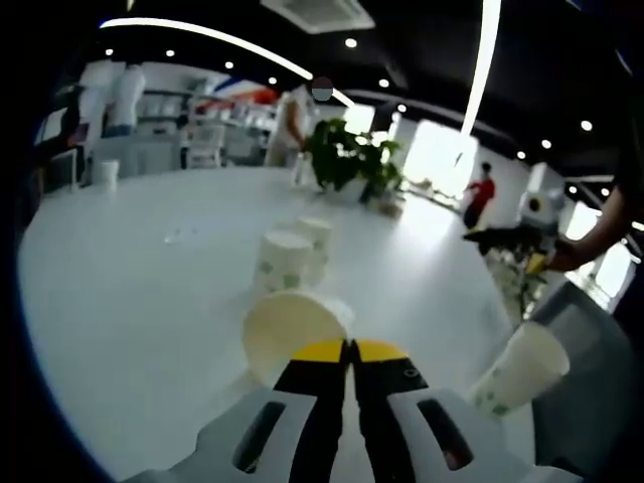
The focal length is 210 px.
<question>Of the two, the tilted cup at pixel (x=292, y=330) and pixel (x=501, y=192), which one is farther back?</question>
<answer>pixel (x=501, y=192)</answer>
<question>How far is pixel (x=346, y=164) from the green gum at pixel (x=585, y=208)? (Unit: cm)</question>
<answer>can't see any green gum</answer>
